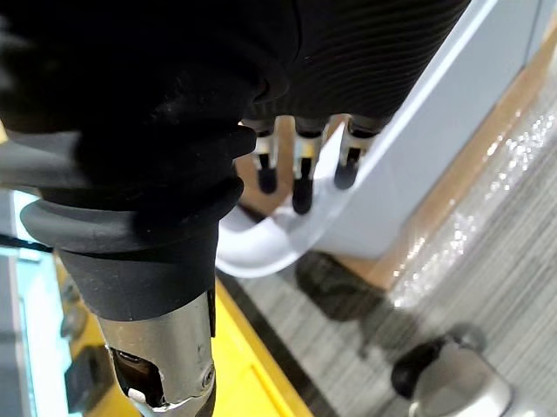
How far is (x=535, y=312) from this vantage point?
44.3 cm

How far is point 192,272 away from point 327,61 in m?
0.066

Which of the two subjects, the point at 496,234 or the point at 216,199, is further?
the point at 496,234

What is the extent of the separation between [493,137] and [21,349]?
4.718 feet

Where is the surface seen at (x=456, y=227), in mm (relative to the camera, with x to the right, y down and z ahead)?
(371, 16, 527)

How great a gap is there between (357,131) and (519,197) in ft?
1.847

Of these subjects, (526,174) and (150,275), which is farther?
(526,174)

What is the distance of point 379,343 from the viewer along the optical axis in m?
0.547

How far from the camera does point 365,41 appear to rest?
0.063 m

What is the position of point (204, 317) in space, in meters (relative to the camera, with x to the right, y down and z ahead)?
(-0.020, 0.029, 0.079)

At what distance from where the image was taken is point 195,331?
7.7 cm

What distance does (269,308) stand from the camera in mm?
696

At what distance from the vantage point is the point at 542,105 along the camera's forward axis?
494 millimetres

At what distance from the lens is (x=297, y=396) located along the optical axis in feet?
1.374

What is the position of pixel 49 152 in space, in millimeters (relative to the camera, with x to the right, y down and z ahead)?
(-39, -12, 46)

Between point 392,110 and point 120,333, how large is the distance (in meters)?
0.114

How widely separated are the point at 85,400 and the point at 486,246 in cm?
82.6

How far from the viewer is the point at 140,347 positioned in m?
0.072

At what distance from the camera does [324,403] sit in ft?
1.871

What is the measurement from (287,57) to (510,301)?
609mm

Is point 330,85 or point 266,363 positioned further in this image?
point 266,363
